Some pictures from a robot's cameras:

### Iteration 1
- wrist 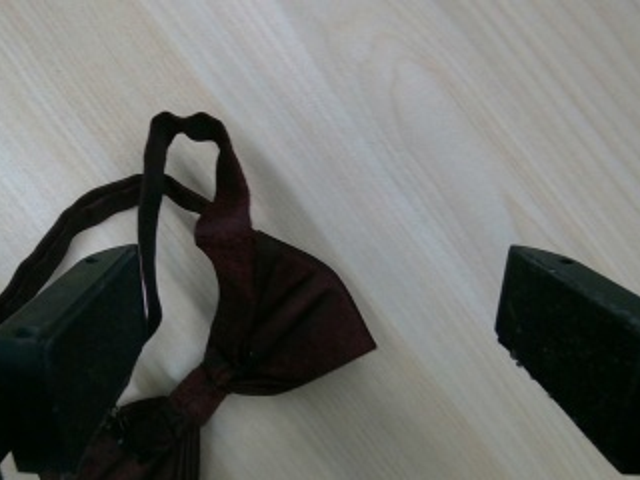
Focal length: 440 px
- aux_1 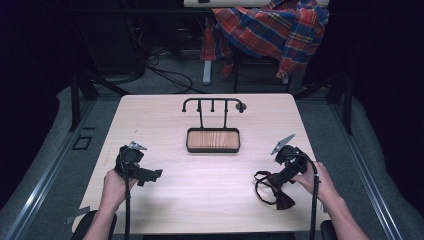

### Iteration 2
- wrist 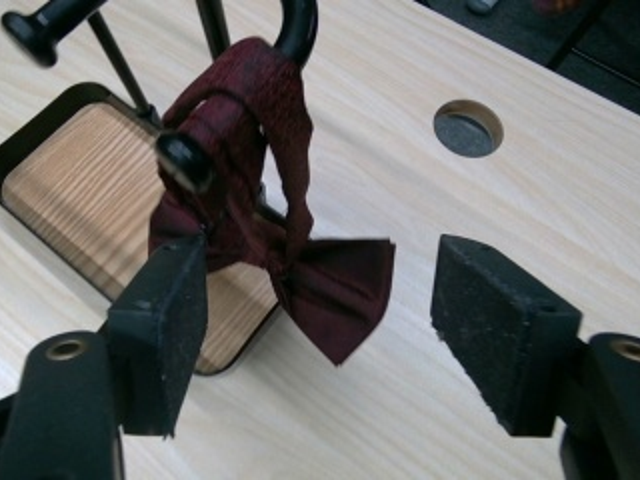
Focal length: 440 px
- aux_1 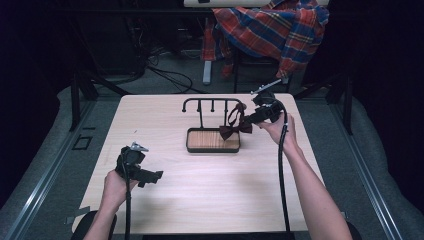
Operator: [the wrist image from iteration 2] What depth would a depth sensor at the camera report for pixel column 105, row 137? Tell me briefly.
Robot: About 0.282 meters from the camera.
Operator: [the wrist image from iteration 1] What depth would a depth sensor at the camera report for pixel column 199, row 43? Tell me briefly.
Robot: Roughly 0.164 meters from the viewpoint.
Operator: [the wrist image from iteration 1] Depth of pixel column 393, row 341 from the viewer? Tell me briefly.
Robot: The depth is 0.173 meters.
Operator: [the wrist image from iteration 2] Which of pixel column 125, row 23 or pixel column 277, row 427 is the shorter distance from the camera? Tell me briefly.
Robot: That's pixel column 277, row 427.
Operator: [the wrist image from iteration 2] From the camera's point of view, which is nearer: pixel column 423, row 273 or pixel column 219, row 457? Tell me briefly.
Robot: Pretty sure it's pixel column 219, row 457.
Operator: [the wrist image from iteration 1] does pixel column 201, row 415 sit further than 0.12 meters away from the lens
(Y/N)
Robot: Y.
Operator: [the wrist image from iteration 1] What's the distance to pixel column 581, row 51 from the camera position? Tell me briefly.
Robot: Around 0.191 meters.
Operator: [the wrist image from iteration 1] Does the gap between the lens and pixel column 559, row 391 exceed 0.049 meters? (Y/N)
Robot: Y.
